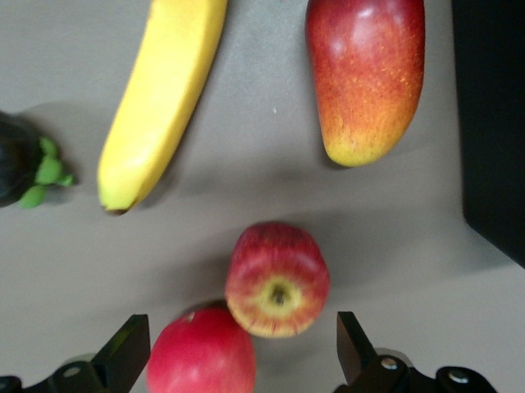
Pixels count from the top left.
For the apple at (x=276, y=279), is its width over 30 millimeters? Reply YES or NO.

YES.

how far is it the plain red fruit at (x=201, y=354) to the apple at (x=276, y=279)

76 millimeters.

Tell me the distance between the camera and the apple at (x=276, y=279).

187 millimeters.

